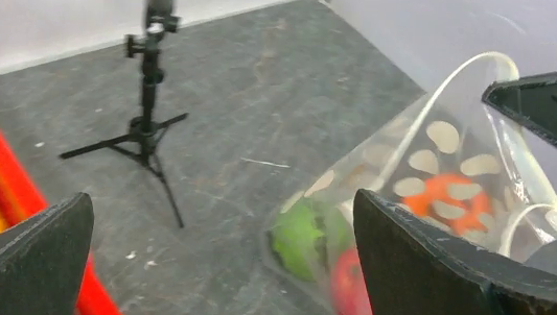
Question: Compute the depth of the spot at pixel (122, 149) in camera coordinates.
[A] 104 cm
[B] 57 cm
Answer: B

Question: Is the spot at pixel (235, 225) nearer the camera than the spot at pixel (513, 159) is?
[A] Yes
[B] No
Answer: B

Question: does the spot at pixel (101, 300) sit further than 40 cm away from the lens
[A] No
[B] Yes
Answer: A

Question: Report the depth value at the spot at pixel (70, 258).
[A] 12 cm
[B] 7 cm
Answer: A

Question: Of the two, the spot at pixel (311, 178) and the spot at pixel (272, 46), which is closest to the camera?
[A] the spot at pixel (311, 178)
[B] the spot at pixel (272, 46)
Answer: A

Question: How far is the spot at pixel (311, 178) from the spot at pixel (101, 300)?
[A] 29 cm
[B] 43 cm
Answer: B

